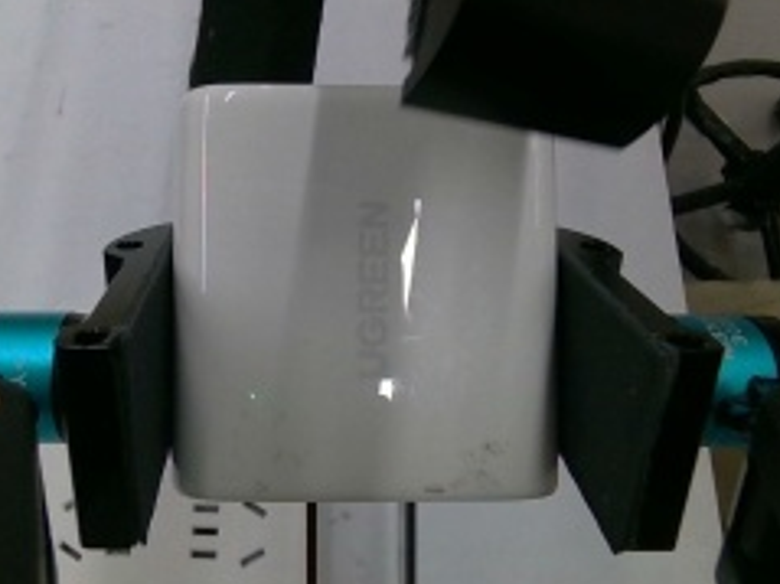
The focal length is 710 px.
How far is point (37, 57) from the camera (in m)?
0.296
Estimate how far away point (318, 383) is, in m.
0.077
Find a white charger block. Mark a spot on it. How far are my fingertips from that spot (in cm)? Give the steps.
Where the fingertips would meet: at (351, 317), depth ≈ 11.4 cm
White charger block: at (363, 213), depth ≈ 7.7 cm
Forward = object depth - fingertip depth = 7.7 - 11.4 = -3.7 cm
Right of the fingertips ≈ -0.2 cm
Down from the fingertips ≈ -1.4 cm
Straight-line distance = √(forward² + right² + down²) = √((-3.7)² + (-0.2)² + (-1.4)²) = 4.0 cm
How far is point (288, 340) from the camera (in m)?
0.077
